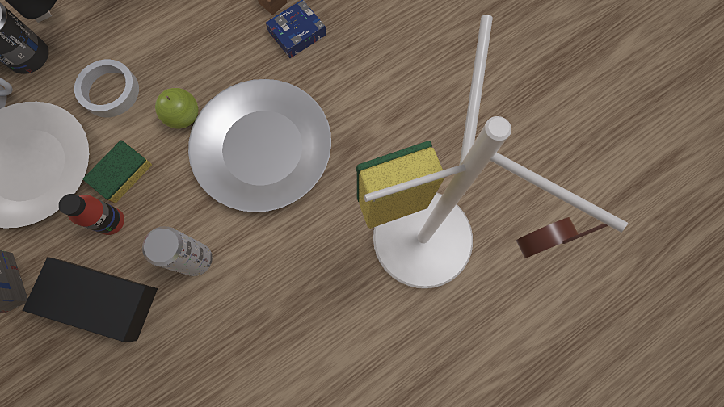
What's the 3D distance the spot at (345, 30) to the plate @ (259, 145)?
about 26.9 cm

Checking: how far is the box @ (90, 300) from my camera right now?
about 67.6 cm

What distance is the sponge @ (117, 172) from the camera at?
about 74.2 cm

